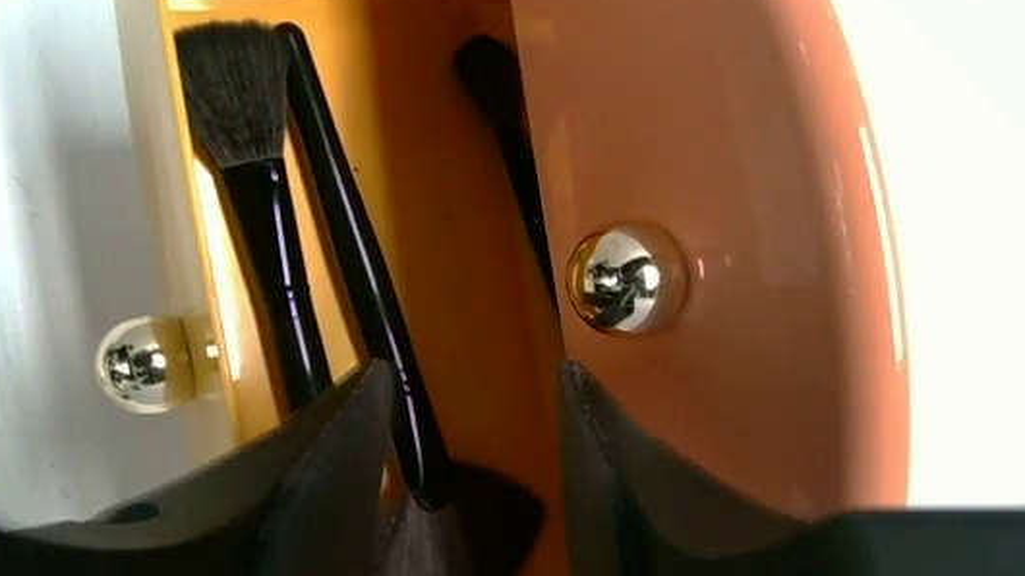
Q1. The small gold knob seen at <625, 281> less wide than 0.9 cm? (yes/no)
A1. No.

Q2. How far from the camera would you say the small gold knob seen at <625, 281> is (centimeters)?
A2. 14.0 cm.

